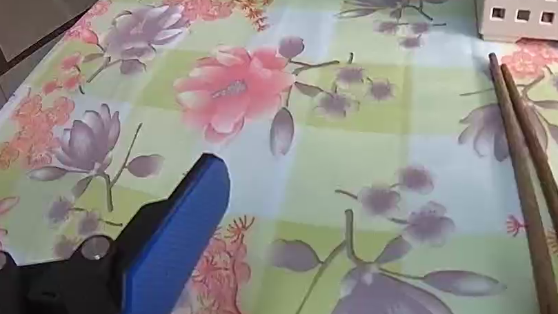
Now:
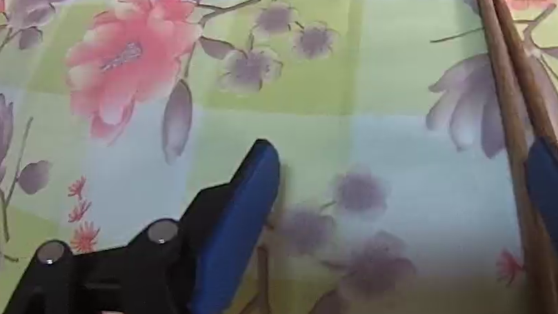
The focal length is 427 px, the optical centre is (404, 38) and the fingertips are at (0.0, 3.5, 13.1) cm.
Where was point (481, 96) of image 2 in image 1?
[494, 127]
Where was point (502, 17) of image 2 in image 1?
[508, 82]
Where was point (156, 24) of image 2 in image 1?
[257, 70]
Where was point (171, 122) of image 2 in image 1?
[277, 133]
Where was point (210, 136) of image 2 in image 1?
[308, 143]
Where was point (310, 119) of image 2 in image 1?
[381, 136]
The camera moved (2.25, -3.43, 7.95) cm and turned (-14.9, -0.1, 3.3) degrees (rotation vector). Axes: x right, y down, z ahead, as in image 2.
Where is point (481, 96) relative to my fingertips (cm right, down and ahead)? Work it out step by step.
Same point in image 1: (494, 127)
Lens distortion: small
Corrected for the turn = (494, 127) rotated by (14.9, 0.1, -3.3) degrees = (495, 10)
Parallax in y = 10 − 96 = -86 px
Pixels from centre = 10 − 38 = -28 px
Depth = (focal length × move down − pixels from centre × move ahead) / parallax = (427 × (-3.43) − (-28) × 7.95) / (-86) = (-1464.61 − (-222.6)) / (-86) = -1242.01 / (-86) = 14.4 cm
Right of the camera = (x − centre x) × depth / focal length = (481 − 404) × 14.4 / 427 = 2.6 cm
Down from the camera = (y − centre y) × depth / focal length = (96 − 38) × 14.4 / 427 = 2.0 cm
From the fingertips = (right, down, depth) − fingertips = (2.6, 2.0, 14.4) − (0.0, 3.5, 13.1) = (2.6, -1.5, 1.3) cm
Is that point where the fingertips would close? no
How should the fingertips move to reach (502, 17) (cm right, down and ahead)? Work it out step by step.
Same point in image 1: (508, 82)
Lens distortion: small
Corrected for the turn = (508, 82) rotated by (14.9, 0.1, -3.3) degrees = (509, -36)
Parallax in y = -36 − 17 = -53 px
Pixels from centre = -36 − 38 = -74 px
Depth = (focal length × move down − pixels from centre × move ahead) / parallax = (427 × (-3.43) − (-74) × 7.95) / (-53) = (-1464.61 − (-588.3)) / (-53) = -876.31 / (-53) = 16.5 cm
Right of the camera = (x − centre x) × depth / focal length = (502 − 404) × 16.5 / 427 = 3.8 cm
Down from the camera = (y − centre y) × depth / focal length = (17 − 38) × 16.5 / 427 = -0.8 cm
From the fingertips = (right, down, depth) − fingertips = (3.8, -0.8, 16.5) − (0.0, 3.5, 13.1) = (3.8, -4.3, 3.4) cm
Is that point where the fingertips would close? no
